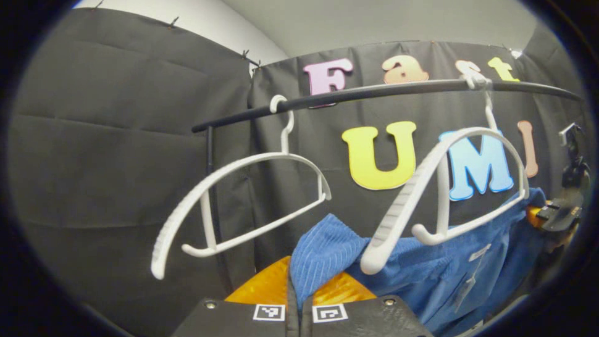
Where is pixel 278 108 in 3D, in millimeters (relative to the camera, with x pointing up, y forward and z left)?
(97, 271, 30)

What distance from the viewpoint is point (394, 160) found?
2.510 ft

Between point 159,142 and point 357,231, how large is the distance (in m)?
0.908

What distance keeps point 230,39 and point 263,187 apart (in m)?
1.497

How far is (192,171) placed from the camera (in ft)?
2.595

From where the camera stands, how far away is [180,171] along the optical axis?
74.2cm

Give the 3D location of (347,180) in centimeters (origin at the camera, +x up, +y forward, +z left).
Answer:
(-6.0, 82.1, -20.6)

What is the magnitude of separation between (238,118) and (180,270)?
0.811 metres

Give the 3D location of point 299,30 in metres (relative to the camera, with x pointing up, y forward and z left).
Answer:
(1.957, 1.907, -0.009)

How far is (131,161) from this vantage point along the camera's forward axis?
0.555m

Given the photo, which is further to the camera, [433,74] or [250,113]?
[433,74]

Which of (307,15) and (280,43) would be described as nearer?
(307,15)

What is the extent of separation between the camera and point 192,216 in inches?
30.42

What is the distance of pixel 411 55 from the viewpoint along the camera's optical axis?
2.602 ft

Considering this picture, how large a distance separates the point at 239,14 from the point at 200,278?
2.579 metres

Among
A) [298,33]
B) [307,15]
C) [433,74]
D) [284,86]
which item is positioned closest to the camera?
[433,74]

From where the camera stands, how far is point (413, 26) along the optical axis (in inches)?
57.91

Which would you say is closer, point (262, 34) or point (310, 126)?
point (310, 126)

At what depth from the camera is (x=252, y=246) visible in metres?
0.941

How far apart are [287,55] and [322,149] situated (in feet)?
7.776

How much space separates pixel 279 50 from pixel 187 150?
2169mm

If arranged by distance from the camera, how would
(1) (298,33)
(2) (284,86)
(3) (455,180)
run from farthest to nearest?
(1) (298,33) → (2) (284,86) → (3) (455,180)

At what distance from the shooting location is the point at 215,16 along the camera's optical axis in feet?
3.689
